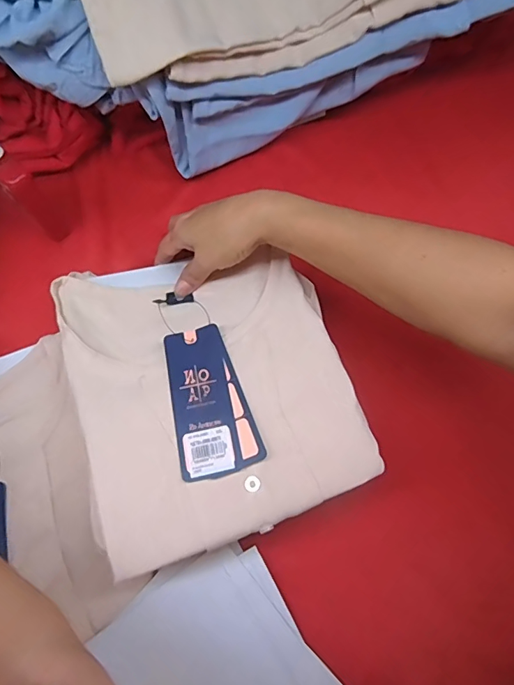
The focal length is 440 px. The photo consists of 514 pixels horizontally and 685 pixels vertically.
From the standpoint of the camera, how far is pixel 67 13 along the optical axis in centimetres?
36.8

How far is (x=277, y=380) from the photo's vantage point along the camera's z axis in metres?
0.350

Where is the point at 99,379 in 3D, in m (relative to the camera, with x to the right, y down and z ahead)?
(-0.125, 0.029, 0.353)

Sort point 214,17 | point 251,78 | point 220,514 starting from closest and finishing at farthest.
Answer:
point 220,514, point 214,17, point 251,78

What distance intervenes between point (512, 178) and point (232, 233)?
0.397 m

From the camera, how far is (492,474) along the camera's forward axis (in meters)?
0.402

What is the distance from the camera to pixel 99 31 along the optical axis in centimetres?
36.0

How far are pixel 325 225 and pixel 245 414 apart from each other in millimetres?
154

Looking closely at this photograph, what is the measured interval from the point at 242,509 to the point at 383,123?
1.495 ft

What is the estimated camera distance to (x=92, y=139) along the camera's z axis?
1.589 ft

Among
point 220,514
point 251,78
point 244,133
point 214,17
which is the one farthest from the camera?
point 244,133

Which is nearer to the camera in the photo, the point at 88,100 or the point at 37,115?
the point at 88,100

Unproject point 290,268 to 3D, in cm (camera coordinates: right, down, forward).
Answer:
(3.0, -6.6, 39.6)

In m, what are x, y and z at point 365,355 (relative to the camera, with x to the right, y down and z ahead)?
(0.105, 0.013, 0.434)

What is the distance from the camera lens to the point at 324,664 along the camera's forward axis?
35.2cm

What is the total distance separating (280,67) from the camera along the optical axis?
43.5cm

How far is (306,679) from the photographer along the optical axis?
1.135 feet

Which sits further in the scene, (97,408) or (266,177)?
(266,177)

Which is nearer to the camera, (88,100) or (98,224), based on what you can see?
(88,100)

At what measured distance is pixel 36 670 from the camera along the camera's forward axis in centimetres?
21.1

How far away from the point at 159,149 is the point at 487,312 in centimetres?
40.4

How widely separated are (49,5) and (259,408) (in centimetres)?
37.2

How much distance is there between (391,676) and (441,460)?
0.178 meters
